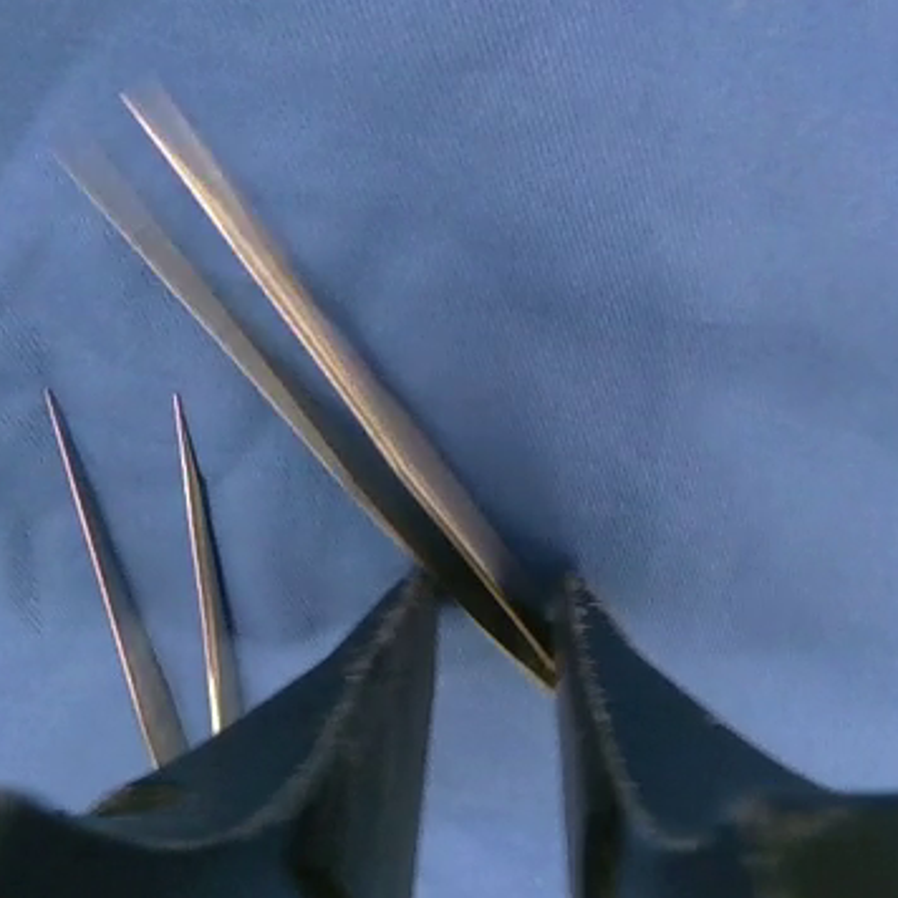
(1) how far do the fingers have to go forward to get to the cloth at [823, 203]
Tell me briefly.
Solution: To be level with the cloth at [823, 203], the gripper must still advance 2.0cm.
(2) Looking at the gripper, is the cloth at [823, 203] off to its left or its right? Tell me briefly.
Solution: Horizontally, the cloth at [823, 203] is offset from the gripper to the right.
